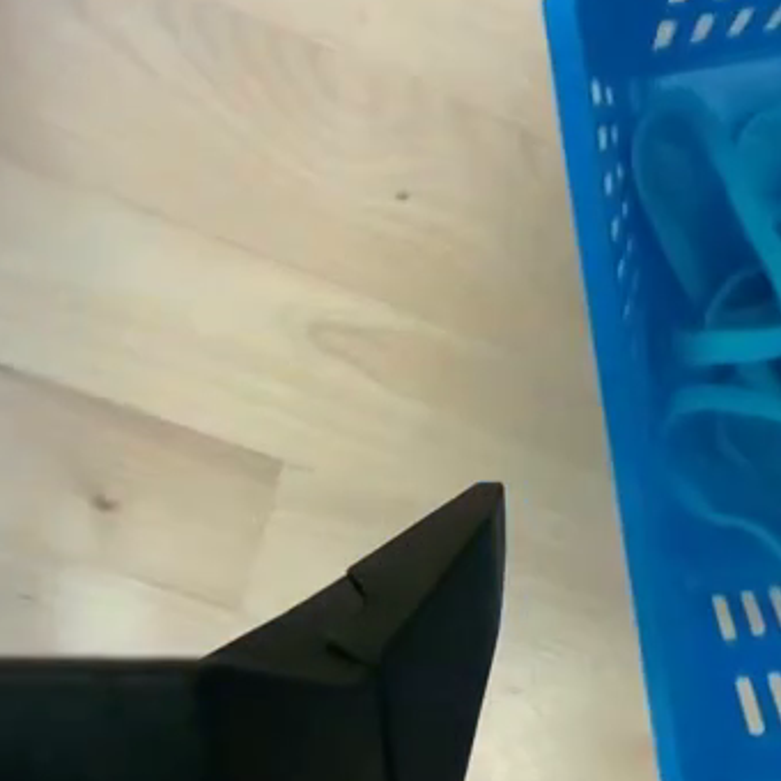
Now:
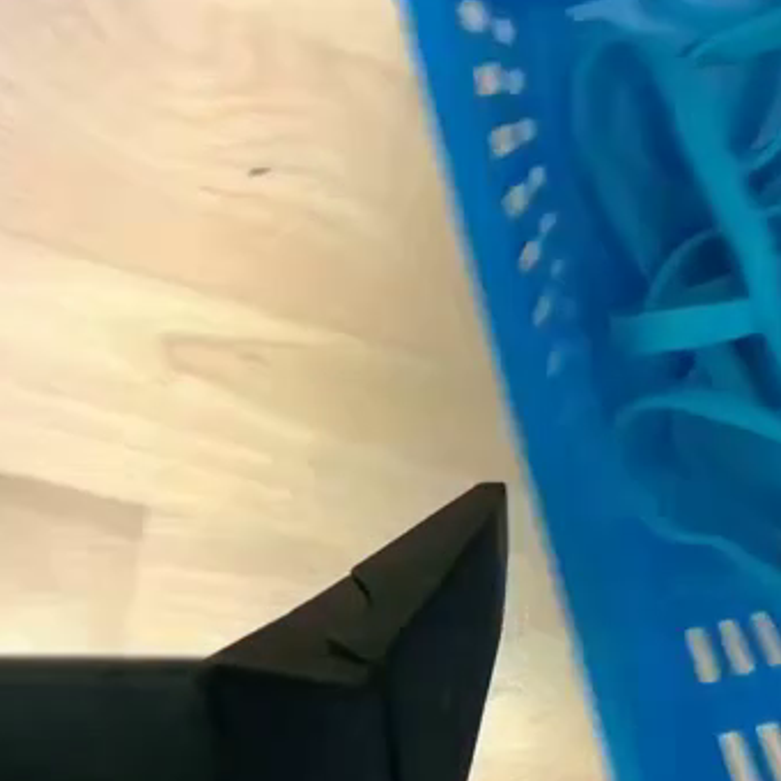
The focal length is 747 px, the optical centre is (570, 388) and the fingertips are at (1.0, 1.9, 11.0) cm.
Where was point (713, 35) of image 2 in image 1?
[768, 107]
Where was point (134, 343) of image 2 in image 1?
[287, 326]
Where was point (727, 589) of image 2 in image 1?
[750, 563]
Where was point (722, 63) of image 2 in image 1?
[772, 130]
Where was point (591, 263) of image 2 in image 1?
[653, 281]
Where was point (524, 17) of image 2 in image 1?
[626, 84]
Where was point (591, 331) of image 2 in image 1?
[652, 335]
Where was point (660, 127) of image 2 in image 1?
[711, 181]
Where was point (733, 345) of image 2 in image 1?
[770, 361]
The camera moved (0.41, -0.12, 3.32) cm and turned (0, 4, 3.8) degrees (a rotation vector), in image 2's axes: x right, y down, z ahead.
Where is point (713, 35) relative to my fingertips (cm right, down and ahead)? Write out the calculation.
Same point in image 1: (768, 107)
Lens distortion: small
Corrected for the turn = (768, 107) rotated by (0, -4, -3.8) degrees = (695, 101)
Shift in y = 101 − 35 = 66 px
Pixels from centre = 101 − 388 = -287 px
Depth = (focal length × move down − pixels from centre × move ahead) ÷ shift = (747 × (-0.12) − (-287) × 3.32) ÷ 66 = (-89.64 − (-952.84)) ÷ 66 = 863.2 ÷ 66 = 13.1 cm
Right of the camera = (x − centre x) × depth ÷ focal length = (713 − 570) × 13.1 ÷ 747 = 2.5 cm
Down from the camera = (y − centre y) × depth ÷ focal length = (35 − 388) × 13.1 ÷ 747 = -6.2 cm
Offset = (right, down, depth) − fingertips = (2.5, -6.2, 13.1) − (1.0, 1.9, 11.0) = (1.5, -8.1, 2.1) cm
Would the fingertips close on that exact spot? no
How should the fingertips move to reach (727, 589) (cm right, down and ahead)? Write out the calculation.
Same point in image 1: (750, 563)
Lens distortion: small
Corrected for the turn = (750, 563) rotated by (0, -4, -3.8) degrees = (707, 550)
Shift in y = 550 − 589 = -39 px
Pixels from centre = 550 − 388 = 162 px
Depth = (focal length × move down − pixels from centre × move ahead) ÷ shift = (747 × (-0.12) − 162 × 3.32) ÷ (-39) = (-89.64 − 537.84) ÷ (-39) = -627.48 ÷ (-39) = 16.1 cm
Right of the camera = (x − centre x) × depth ÷ focal length = (727 − 570) × 16.1 ÷ 747 = 3.4 cm
Down from the camera = (y − centre y) × depth ÷ focal length = (589 − 388) × 16.1 ÷ 747 = 4.3 cm
Offset = (right, down, depth) − fingertips = (3.4, 4.3, 16.1) − (1.0, 1.9, 11.0) = (2.4, 2.4, 5.1) cm
Would the fingertips close on that exact spot? no
